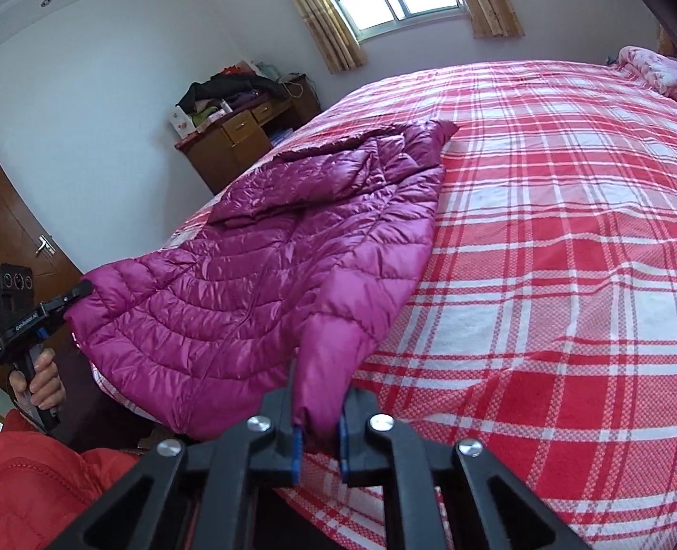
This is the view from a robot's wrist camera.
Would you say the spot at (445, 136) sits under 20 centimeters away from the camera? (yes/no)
No.
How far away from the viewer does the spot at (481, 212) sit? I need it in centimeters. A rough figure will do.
Estimated at 26 centimeters.
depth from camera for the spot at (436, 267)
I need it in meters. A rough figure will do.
Roughly 0.24 meters.
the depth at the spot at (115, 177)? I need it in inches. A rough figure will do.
60 inches or so.
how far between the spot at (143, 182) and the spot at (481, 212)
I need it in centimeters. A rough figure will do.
It's about 223 centimeters.
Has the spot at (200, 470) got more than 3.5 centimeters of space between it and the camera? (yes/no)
Yes.
